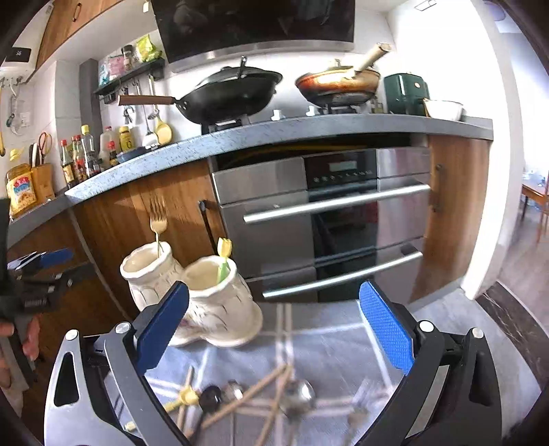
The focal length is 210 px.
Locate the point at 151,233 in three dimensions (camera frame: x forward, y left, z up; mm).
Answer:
(472, 304, -20)

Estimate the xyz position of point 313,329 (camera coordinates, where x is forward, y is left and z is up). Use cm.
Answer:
(28.0, -6.1, -15.4)

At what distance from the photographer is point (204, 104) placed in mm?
521

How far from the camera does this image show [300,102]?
87.9 centimetres

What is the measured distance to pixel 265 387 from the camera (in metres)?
0.206

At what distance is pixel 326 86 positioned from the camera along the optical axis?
545 millimetres

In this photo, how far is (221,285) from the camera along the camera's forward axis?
233 mm

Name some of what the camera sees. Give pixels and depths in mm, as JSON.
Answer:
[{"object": "cloth", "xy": [326, 343], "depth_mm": 253}, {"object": "frying pan", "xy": [338, 86], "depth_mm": 529}, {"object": "fork", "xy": [157, 223], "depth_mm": 282}, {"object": "tulip utensil", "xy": [224, 254], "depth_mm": 275}]

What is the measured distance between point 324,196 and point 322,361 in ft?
1.161

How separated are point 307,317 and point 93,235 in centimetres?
60.8

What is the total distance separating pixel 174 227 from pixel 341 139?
487 millimetres

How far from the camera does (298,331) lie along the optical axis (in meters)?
0.282

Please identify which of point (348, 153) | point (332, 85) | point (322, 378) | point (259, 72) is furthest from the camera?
point (332, 85)

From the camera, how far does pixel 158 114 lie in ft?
2.498

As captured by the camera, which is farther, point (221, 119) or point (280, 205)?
point (221, 119)

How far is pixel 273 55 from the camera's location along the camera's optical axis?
76.7cm

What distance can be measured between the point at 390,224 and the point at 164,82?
112.3cm

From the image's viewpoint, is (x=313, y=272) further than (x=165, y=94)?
No
